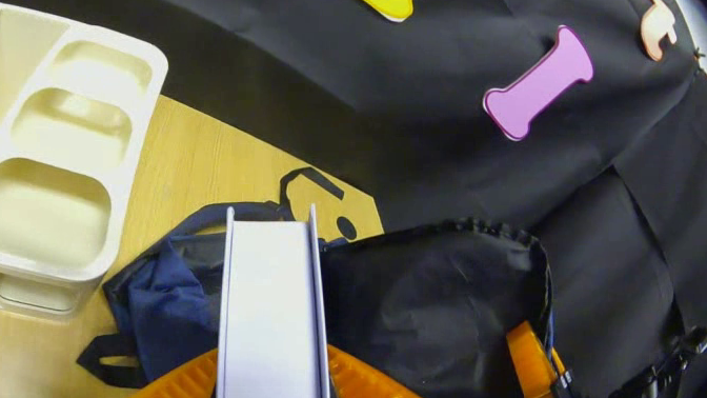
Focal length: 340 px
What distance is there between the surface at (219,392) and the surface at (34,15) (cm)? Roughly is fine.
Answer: roughly 34 cm
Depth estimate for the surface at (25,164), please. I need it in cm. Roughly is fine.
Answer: Estimated at 13 cm.
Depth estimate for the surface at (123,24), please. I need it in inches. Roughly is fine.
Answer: The surface at (123,24) sits about 13 in away.
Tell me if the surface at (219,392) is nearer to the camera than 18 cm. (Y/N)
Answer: Y
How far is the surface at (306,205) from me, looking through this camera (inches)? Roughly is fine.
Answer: Close to 24 in.
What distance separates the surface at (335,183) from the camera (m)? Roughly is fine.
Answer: It's about 0.72 m away.
